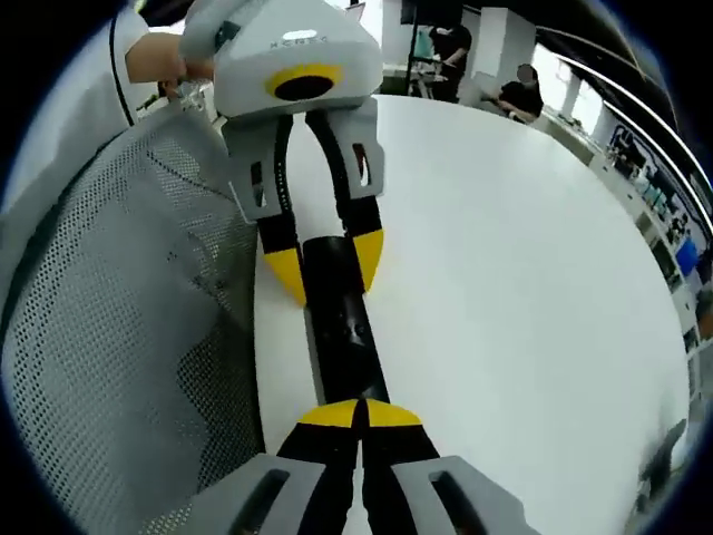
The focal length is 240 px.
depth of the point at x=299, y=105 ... 93 mm
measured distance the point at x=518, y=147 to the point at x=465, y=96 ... 1610 mm
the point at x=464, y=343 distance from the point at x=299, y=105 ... 186 mm
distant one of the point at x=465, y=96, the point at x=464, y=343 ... The point at x=465, y=96
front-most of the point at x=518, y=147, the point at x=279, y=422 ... The point at x=279, y=422
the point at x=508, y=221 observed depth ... 236 mm
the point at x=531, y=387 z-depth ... 137 mm
